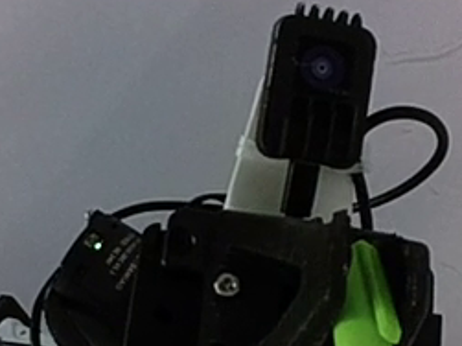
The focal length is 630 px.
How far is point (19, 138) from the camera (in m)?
0.61
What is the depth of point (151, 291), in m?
0.20
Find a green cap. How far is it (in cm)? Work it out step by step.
Position in the image: (369, 324)
Opposite edges: (340, 315), (395, 308)
Size in pixels = sqrt((395 - 340)**2 + (315 - 308)**2) = 55 px
Real size ~ 1.1 cm
Depth = focal length * real size / size in pixels = 630 * 1.1 / 55 = 12.6 cm
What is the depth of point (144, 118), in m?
0.61
